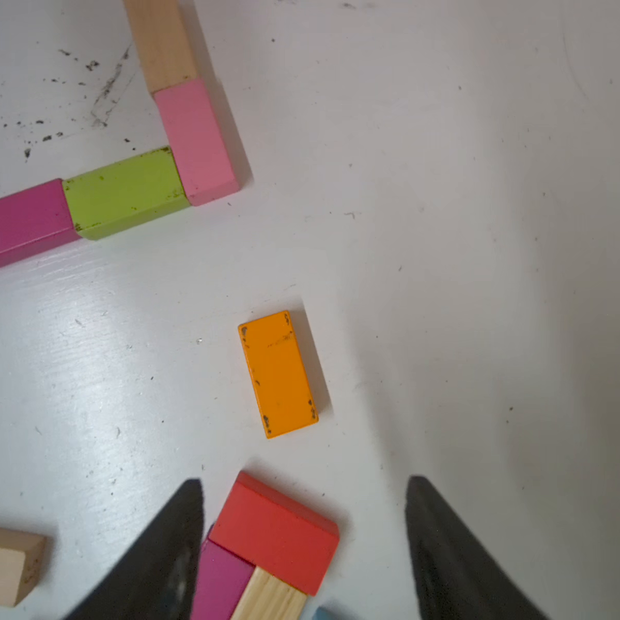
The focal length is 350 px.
Prompt: If the end effector should aim straight at the red block at pixel x=275, y=531, what in-plane move is needed?
[A] left: 0.012 m, up: 0.088 m
[B] left: 0.012 m, down: 0.088 m
Response: B

Prompt: Within 0.05 m, is the end effector aimed at the orange block at pixel x=277, y=373?
[A] Yes
[B] No
Response: A

Prompt: Tell me how much farther the gripper must advance to line up with the red block at pixel x=275, y=531.
[A] 0.459 m
[B] 0.217 m
[C] 0.102 m
[D] 0.048 m
Response: D

